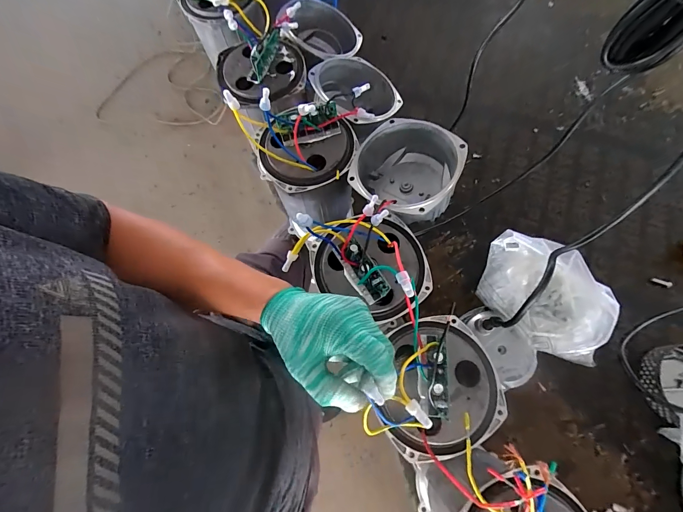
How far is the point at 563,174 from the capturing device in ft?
2.261

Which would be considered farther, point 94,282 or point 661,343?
point 661,343

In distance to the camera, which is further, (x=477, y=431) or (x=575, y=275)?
(x=575, y=275)

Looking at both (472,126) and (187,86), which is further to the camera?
(187,86)

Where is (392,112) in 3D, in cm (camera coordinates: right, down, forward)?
(7.9, -22.4, 50.7)

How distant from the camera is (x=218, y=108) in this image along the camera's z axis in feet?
5.996

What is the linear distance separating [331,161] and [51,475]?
38.7cm

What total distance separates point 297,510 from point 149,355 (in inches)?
12.79

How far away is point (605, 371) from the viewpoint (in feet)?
1.834

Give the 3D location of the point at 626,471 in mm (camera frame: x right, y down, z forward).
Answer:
(445, 336, 507)

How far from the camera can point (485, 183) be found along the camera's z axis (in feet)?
2.236

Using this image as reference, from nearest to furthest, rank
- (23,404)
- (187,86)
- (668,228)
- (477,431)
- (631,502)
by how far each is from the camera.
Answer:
1. (23,404)
2. (477,431)
3. (631,502)
4. (668,228)
5. (187,86)

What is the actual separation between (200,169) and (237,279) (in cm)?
146.3

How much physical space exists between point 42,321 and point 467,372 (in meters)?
0.354

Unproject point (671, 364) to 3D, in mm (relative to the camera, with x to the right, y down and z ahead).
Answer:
(567, 187, 558)

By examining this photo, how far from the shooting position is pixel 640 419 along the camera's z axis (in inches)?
20.96

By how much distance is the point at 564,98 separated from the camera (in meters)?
0.734

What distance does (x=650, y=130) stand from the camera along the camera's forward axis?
0.679 metres

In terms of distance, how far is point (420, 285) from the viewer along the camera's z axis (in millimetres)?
381

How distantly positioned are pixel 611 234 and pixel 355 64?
22.91 inches

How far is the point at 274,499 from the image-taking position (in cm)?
33.0

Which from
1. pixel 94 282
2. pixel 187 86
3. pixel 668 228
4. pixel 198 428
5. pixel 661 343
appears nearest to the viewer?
pixel 94 282

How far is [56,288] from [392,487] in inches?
53.57
